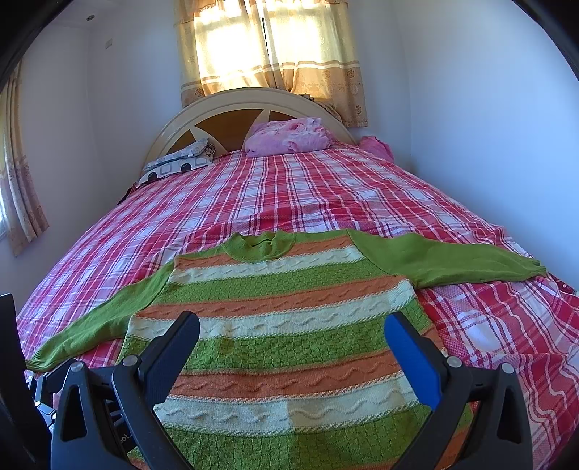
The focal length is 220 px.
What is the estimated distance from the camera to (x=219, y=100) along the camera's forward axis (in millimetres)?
1386

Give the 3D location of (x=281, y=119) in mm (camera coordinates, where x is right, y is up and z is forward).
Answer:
(-77, 1000, 1518)

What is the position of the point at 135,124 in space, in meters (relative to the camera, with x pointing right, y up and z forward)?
(-1.402, 1.107, 1.396)

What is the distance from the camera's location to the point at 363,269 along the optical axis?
1.065ft

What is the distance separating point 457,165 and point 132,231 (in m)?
1.955

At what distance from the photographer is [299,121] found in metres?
1.308

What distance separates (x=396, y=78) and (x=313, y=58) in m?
0.769

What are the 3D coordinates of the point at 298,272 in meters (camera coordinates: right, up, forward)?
(0.010, -0.037, 0.340)

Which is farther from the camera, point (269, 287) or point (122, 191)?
point (122, 191)

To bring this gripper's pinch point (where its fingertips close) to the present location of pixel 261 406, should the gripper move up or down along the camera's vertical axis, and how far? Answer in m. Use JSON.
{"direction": "down", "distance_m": 0.114}

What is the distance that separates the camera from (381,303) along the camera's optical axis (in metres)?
0.261

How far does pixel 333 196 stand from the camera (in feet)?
1.938

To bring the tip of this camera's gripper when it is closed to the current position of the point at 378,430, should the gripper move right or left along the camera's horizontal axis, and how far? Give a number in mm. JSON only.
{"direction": "right", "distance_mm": 75}

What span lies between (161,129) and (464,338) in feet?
7.043

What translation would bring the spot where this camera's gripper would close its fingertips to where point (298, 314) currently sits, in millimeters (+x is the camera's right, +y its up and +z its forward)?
(7, -44, 136)

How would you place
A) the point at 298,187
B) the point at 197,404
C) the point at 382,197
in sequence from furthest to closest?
the point at 298,187 > the point at 382,197 > the point at 197,404

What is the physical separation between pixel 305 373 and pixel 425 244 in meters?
0.301

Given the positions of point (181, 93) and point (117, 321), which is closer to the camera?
point (117, 321)

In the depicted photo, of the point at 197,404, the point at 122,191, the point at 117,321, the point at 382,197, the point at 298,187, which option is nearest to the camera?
the point at 197,404

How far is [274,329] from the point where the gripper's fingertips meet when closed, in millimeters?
133

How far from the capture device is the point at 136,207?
866mm

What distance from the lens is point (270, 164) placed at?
1.035 meters

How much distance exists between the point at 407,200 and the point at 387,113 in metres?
1.596

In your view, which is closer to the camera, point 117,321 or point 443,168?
point 117,321

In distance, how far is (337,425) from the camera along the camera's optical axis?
0.486 ft

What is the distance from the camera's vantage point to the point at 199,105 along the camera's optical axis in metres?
1.386

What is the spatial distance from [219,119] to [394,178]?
1426 mm
